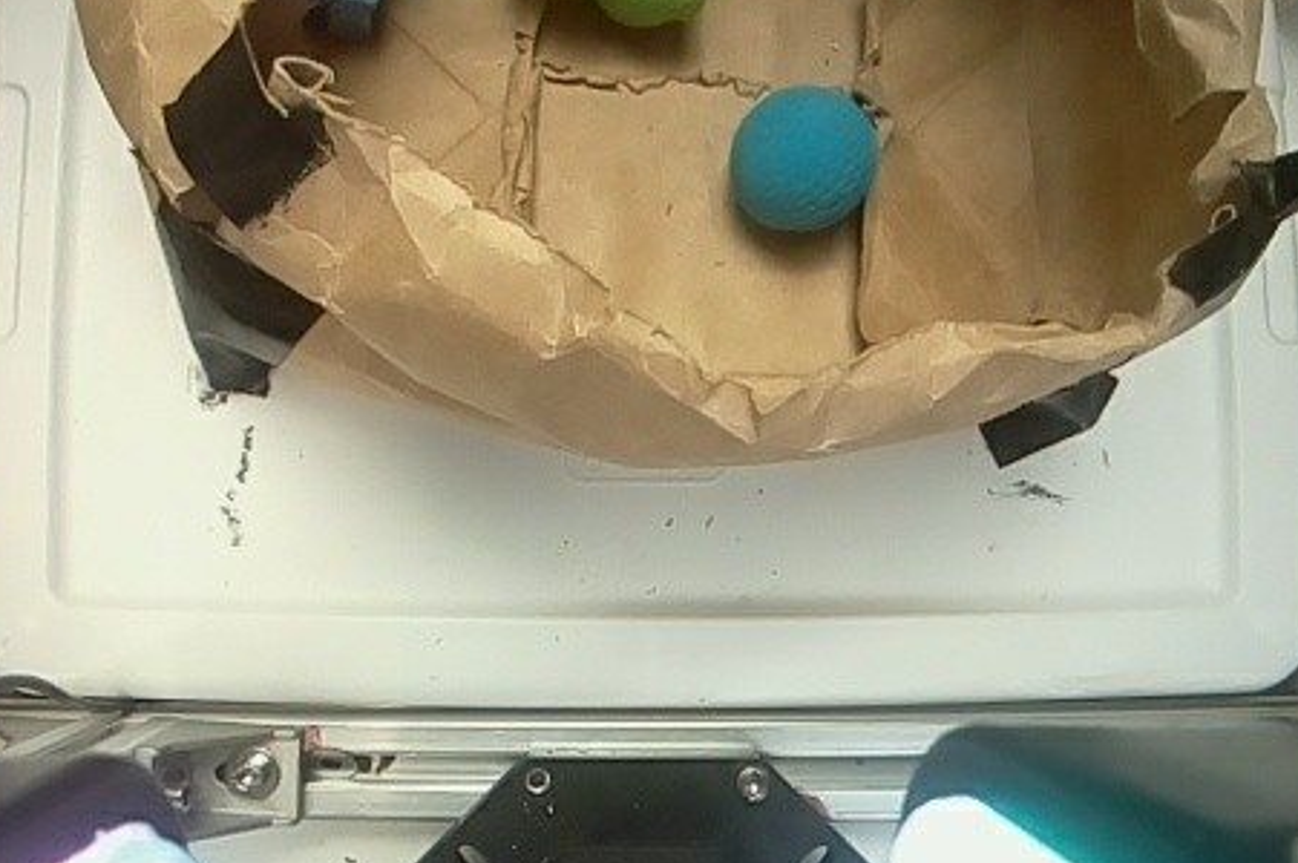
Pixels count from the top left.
Does the blue ball seen at 804,151 measure less than 0.96 inches from side to side? Write 1 for yes and 0 for no.
=> 0
camera to the blue ball seen at 804,151 distance pls
=> 9.9 inches
